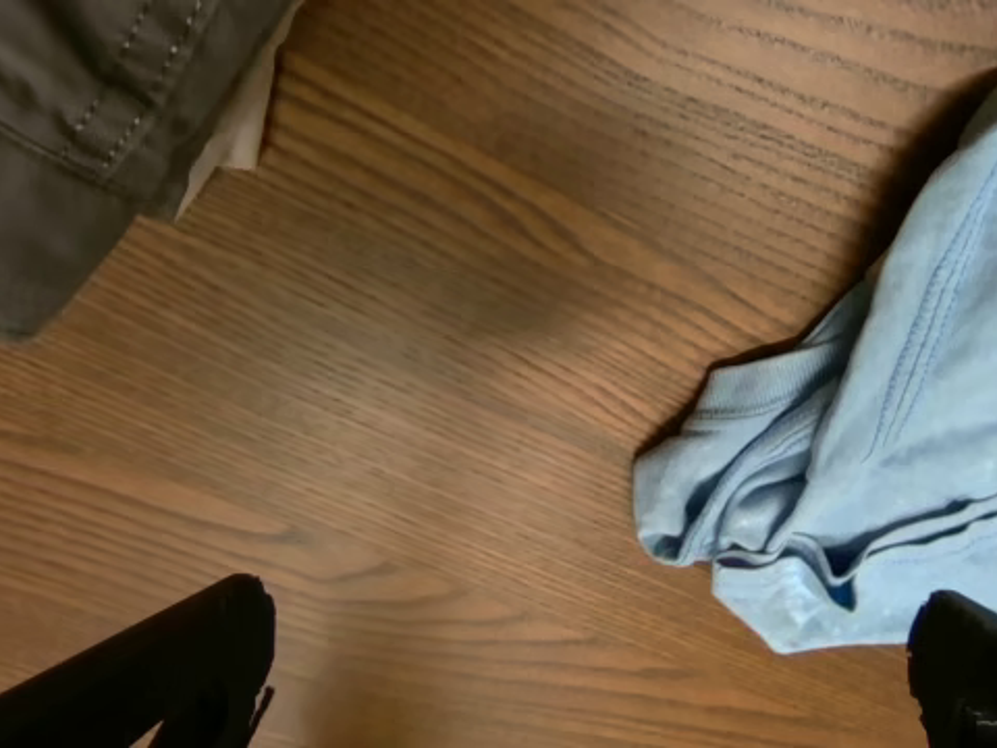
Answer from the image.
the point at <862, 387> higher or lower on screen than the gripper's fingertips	higher
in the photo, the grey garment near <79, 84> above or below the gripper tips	above
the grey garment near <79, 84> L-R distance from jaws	9 cm left
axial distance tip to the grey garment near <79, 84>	6 cm
